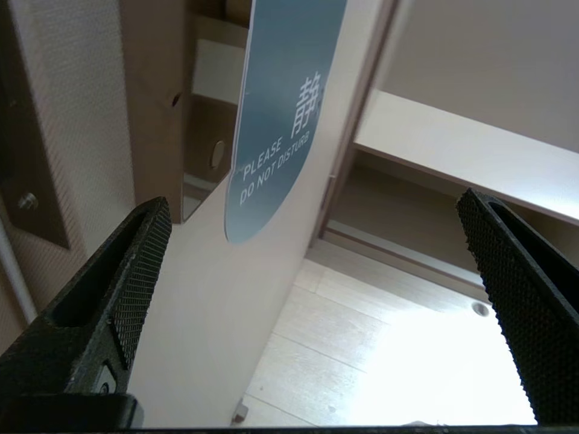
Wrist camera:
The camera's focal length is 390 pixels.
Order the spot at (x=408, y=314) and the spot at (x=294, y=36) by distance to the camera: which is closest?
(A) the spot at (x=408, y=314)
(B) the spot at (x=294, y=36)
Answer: (B) the spot at (x=294, y=36)
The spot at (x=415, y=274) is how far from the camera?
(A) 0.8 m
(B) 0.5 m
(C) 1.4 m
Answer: (C) 1.4 m
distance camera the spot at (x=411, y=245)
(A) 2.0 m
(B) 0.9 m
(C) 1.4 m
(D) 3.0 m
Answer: (C) 1.4 m
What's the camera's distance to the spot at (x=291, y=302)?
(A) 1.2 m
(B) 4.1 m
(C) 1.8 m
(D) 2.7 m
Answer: (A) 1.2 m
